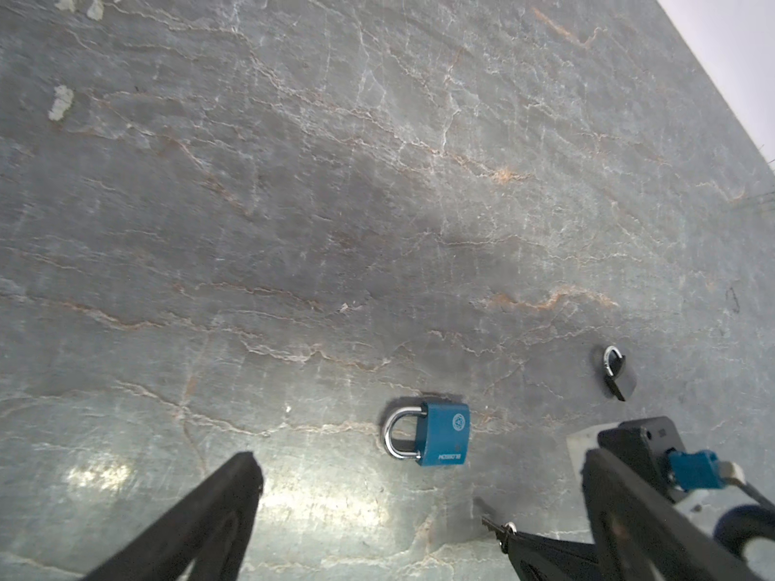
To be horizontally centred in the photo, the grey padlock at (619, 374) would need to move left.
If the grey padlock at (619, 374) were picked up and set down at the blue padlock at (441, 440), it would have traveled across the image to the left.
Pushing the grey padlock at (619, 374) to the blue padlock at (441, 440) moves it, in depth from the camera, closer
